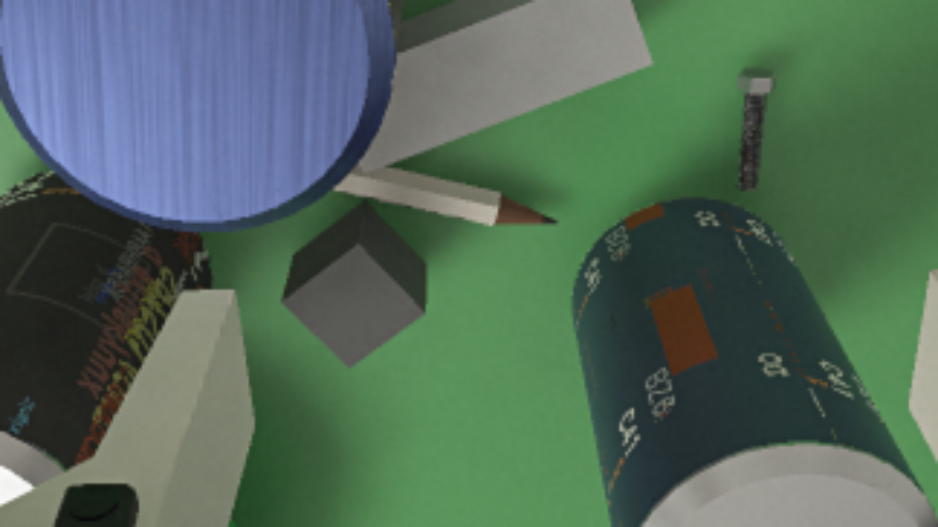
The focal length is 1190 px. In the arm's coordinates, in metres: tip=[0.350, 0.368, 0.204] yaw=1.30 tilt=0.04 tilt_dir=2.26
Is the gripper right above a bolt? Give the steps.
Bolt: pixel (751, 123)
Going straight down, the gripper lands at: (521, 29)
Offset right in the picture ≈ 0.063 m
Offset up in the picture ≈ -0.035 m
Picture right, in the arm's axes = (cos(yaw), sin(yaw)) = (cos(1.30), sin(1.30)) = (0.267, 0.964)
Picture up, in the arm's axes = (-sin(yaw), cos(yaw)) = (-0.964, 0.267)
Move = offset right * picture right + offset up * picture up = 0.063 * (0.267, 0.964) + (-0.035) * (-0.964, 0.267) = (0.051, 0.051) m
Goal = tip + move = (0.350, 0.368) + (0.051, 0.051) = (0.401, 0.419) m
Distance to move = sqrt(0.051^2 + 0.051^2) = 0.072 m
Lined up (within 0.02 m)? 0.072 >= 0.02, so no
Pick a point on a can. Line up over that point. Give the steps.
Can: pixel (209, 4)
Going straight down, the gripper lands at: (521, 29)
Offset right in the picture ≈ -0.054 m
Offset up in the picture ≈ 0.035 m
Picture right, in the arm's axes = (cos(yaw), sin(yaw)) = (cos(1.30), sin(1.30)) = (0.267, 0.964)
Picture up, in the arm's axes = (-sin(yaw), cos(yaw)) = (-0.964, 0.267)
Move = offset right * picture right + offset up * picture up = -0.054 * (0.267, 0.964) + 0.035 * (-0.964, 0.267) = (-0.048, -0.043) m
Goal = tip + move = (0.350, 0.368) + (-0.048, -0.043) = (0.302, 0.325) m
Distance to move = sqrt((-0.048)^2 + (-0.043)^2) = 0.064 m
Lined up already (within 0.02 m)? 0.064 >= 0.02, so no
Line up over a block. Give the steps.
Block: pixel (508, 53)
Going straight down, the gripper lands at: (521, 29)
Offset right in the picture ≈ -0.003 m
Offset up in the picture ≈ -0.006 m
Picture right, in the arm's axes = (cos(yaw), sin(yaw)) = (cos(1.30), sin(1.30)) = (0.267, 0.964)
Picture up, in the arm's axes = (-sin(yaw), cos(yaw)) = (-0.964, 0.267)
Move = offset right * picture right + offset up * picture up = -0.003 * (0.267, 0.964) + (-0.006) * (-0.964, 0.267) = (0.005, -0.004) m
Goal = tip + move = (0.350, 0.368) + (0.005, -0.004) = (0.355, 0.364) m
Distance to move = sqrt(0.005^2 + (-0.004)^2) = 0.006 m
Lined up already (within 0.02 m)? 0.006 < 0.02, so yes
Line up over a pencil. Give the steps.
Pencil: pixel (441, 198)
Going straight down, the gripper lands at: (521, 29)
Offset right in the picture ≈ -0.023 m
Offset up in the picture ≈ -0.053 m
Picture right, in the arm's axes = (cos(yaw), sin(yaw)) = (cos(1.30), sin(1.30)) = (0.267, 0.964)
Picture up, in the arm's axes = (-sin(yaw), cos(yaw)) = (-0.964, 0.267)
Move = offset right * picture right + offset up * picture up = -0.023 * (0.267, 0.964) + (-0.053) * (-0.964, 0.267) = (0.045, -0.036) m
Goal = tip + move = (0.350, 0.368) + (0.045, -0.036) = (0.395, 0.332) m
Distance to move = sqrt(0.045^2 + (-0.036)^2) = 0.058 m
Lined up already (within 0.02 m)? 0.058 >= 0.02, so no
